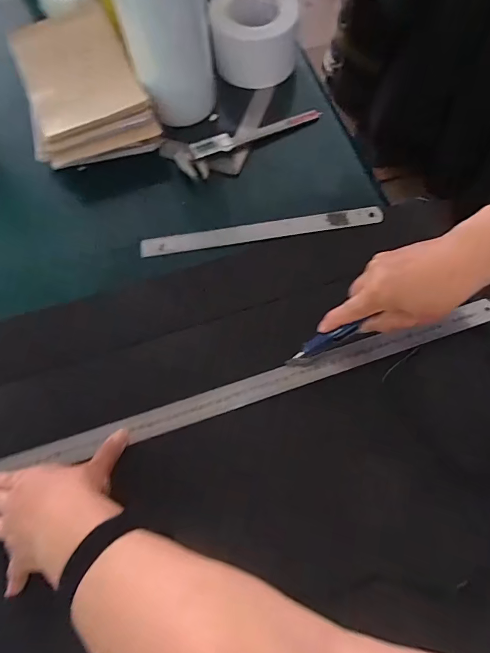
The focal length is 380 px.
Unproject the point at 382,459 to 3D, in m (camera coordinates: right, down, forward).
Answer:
(0.147, 0.141, 0.402)

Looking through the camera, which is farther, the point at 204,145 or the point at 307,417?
the point at 204,145

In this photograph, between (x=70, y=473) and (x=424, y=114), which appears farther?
(x=424, y=114)

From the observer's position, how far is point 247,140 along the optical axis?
56.7cm

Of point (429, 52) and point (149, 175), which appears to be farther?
point (429, 52)

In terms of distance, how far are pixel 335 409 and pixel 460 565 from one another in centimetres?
17.6

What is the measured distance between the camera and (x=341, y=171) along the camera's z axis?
55.0 centimetres

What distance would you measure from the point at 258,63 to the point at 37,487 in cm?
62.2

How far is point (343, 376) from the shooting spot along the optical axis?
442 millimetres

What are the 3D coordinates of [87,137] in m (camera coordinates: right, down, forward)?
(-0.210, -0.256, 0.528)

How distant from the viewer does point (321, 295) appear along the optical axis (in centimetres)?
48.0

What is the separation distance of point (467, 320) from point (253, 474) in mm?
318

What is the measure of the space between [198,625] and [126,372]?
0.991ft

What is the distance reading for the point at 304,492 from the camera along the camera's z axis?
0.388m

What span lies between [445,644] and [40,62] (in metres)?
0.815

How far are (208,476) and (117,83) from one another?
54.8 centimetres

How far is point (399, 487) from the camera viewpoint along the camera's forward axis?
1.259 ft

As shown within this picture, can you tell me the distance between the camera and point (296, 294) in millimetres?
481

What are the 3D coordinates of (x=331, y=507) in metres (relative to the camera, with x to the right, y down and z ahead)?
(0.087, 0.178, 0.377)

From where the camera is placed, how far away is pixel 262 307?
1.554 ft

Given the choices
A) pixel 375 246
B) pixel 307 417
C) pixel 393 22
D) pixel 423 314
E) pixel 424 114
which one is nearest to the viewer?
pixel 423 314

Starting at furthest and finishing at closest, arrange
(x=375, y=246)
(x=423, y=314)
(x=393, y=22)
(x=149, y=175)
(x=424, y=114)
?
(x=424, y=114), (x=393, y=22), (x=149, y=175), (x=375, y=246), (x=423, y=314)

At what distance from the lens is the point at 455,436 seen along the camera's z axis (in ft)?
1.300
